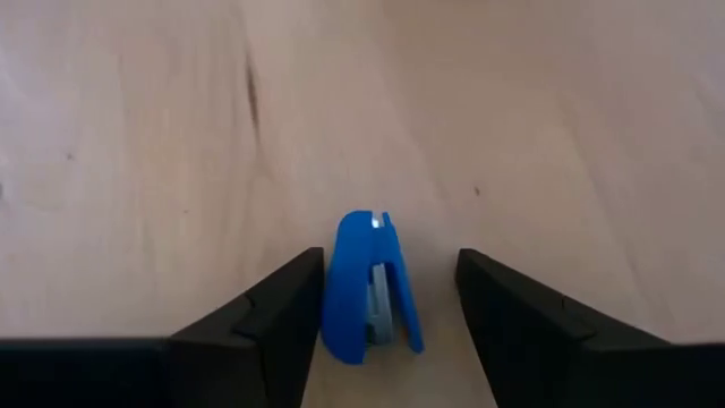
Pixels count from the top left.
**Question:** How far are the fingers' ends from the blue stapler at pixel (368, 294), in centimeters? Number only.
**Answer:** 1.3

